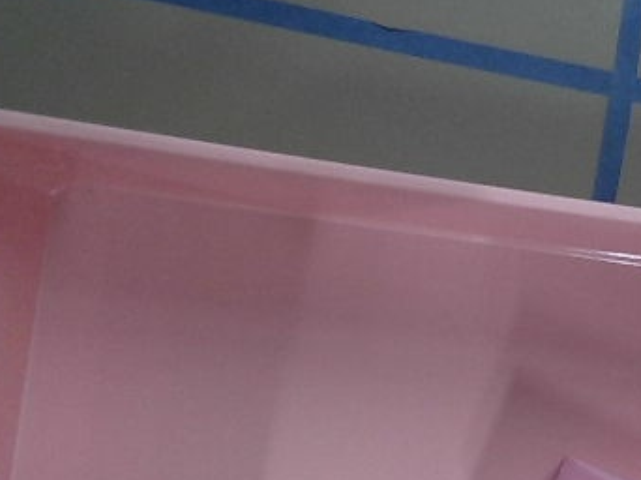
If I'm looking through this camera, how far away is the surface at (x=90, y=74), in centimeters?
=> The depth is 33.9 centimeters.
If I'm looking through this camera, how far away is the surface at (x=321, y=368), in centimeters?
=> The depth is 33.4 centimeters.
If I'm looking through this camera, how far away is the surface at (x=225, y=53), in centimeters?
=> The depth is 33.9 centimeters.
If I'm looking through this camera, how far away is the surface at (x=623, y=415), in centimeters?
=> The depth is 33.3 centimeters.
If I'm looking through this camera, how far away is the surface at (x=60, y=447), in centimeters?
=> The depth is 33.5 centimeters.
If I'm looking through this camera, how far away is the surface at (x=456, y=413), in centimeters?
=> The depth is 33.3 centimeters.
